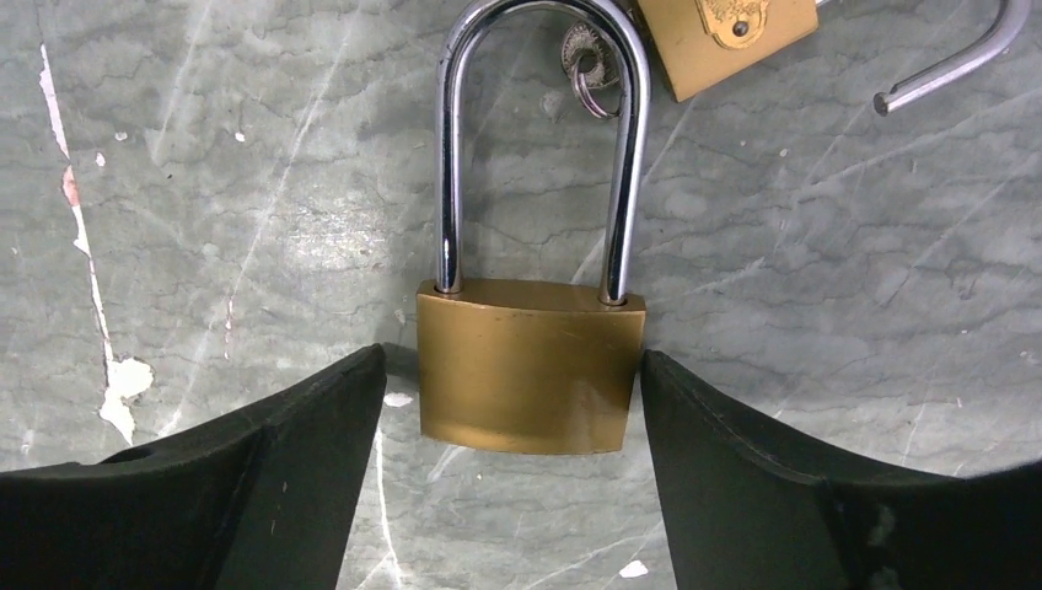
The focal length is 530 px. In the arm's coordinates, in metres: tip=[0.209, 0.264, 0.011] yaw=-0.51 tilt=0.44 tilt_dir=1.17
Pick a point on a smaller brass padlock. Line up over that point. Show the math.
Smaller brass padlock: at (725, 38)
Where the gripper would land: (509, 359)
Gap right in the image ≈ 0.045 m
Gap up in the image ≈ 0.081 m
Image right, in the arm's axes = (cos(yaw), sin(yaw)) = (cos(-0.51), sin(-0.51)) = (0.873, -0.488)
Image up, in the arm's axes = (-sin(yaw), cos(yaw)) = (0.488, 0.873)
Move = gap right × image right + gap up × image up = 0.045 × (0.873, -0.488) + 0.081 × (0.488, 0.873) = (0.079, 0.049) m
New position = tip + move = (0.209, 0.264) + (0.079, 0.049) = (0.288, 0.313) m
Distance to move = √(0.079² + 0.049²) = 0.093 m
Lined up before moving (within 0.02 m)? 0.093 ≥ 0.02, so no
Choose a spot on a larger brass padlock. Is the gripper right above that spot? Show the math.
Larger brass padlock: at (530, 369)
Where the gripper would land: (509, 359)
Gap right in the image ≈ 0.007 m
Gap up in the image ≈ 0.006 m
Image right, in the arm's axes = (cos(yaw), sin(yaw)) = (cos(-0.51), sin(-0.51)) = (0.873, -0.488)
Image up, in the arm's axes = (-sin(yaw), cos(yaw)) = (0.488, 0.873)
Move = gap right × image right + gap up × image up = 0.007 × (0.873, -0.488) + 0.006 × (0.488, 0.873) = (0.009, 0.002) m
New position = tip + move = (0.209, 0.264) + (0.009, 0.002) = (0.218, 0.266) m
Distance to move = √(0.009² + 0.002²) = 0.009 m
Lined up (within 0.02 m)? 0.009 < 0.02, so yes
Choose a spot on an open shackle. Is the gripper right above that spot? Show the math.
Open shackle: at (946, 68)
Where the gripper would land: (509, 359)
Gap right in the image ≈ 0.099 m
Gap up in the image ≈ 0.076 m
Image right, in the arm's axes = (cos(yaw), sin(yaw)) = (cos(-0.51), sin(-0.51)) = (0.873, -0.488)
Image up, in the arm's axes = (-sin(yaw), cos(yaw)) = (0.488, 0.873)
Move = gap right × image right + gap up × image up = 0.099 × (0.873, -0.488) + 0.076 × (0.488, 0.873) = (0.124, 0.018) m
New position = tip + move = (0.209, 0.264) + (0.124, 0.018) = (0.333, 0.282) m
Distance to move = √(0.124² + 0.018²) = 0.125 m
Lined up (within 0.02 m)? 0.125 ≥ 0.02, so no
